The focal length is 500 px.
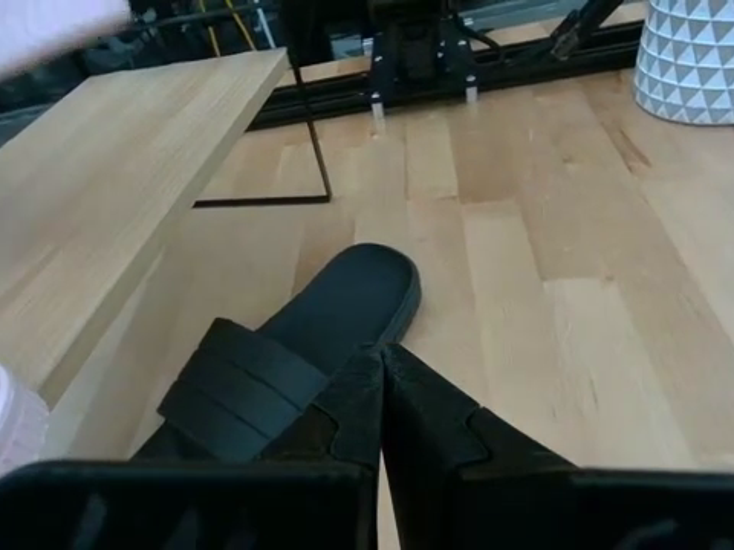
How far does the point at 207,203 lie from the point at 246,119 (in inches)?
8.80

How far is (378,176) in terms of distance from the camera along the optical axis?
0.50 m

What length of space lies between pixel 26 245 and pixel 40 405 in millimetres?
112

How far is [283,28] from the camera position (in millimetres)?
879

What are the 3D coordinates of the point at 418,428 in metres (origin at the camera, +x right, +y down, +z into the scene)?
(0.007, 0.022, 0.072)

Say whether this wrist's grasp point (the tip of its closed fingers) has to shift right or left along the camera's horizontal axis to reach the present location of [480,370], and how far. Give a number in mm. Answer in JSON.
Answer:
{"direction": "right", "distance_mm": 70}

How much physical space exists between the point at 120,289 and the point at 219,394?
0.09m

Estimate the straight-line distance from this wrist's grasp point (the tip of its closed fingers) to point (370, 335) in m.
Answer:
0.21

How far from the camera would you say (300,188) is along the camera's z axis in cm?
51.3

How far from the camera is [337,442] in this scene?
6.3 centimetres

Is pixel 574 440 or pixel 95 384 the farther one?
pixel 95 384

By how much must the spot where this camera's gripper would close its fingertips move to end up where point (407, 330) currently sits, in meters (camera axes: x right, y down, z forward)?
(0.025, 0.019, 0.240)

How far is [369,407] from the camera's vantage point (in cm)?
7.4

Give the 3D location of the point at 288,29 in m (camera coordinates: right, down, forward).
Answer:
(-0.142, -0.439, 0.879)

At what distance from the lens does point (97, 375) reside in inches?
14.90

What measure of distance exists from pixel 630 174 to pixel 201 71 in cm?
36.2

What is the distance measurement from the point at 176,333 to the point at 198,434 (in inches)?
5.95

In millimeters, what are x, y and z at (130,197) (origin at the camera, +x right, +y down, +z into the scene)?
(-129, -42, 262)

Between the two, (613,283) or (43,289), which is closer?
(43,289)

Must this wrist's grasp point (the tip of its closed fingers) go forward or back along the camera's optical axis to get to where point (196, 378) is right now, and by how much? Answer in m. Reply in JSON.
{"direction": "forward", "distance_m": 0.173}

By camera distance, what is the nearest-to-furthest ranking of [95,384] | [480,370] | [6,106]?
1. [480,370]
2. [95,384]
3. [6,106]

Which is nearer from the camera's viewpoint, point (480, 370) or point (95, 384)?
point (480, 370)

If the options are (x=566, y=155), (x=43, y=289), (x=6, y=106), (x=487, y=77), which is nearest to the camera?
(x=43, y=289)

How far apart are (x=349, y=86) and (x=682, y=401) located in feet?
1.65

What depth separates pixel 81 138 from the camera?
13.07 inches

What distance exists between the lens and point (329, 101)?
23.98 inches

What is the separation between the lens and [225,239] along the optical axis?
476mm
